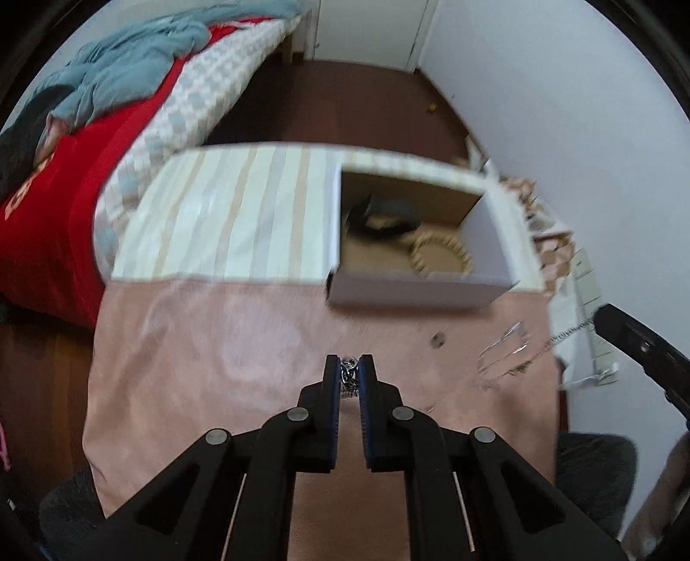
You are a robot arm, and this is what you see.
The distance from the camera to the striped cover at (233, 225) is 27.1 cm.
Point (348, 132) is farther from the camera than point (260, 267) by 80.3 cm.
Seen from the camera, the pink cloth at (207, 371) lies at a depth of 20.9 cm.
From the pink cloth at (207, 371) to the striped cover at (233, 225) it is 16.0 cm.
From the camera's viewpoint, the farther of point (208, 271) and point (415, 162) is point (415, 162).
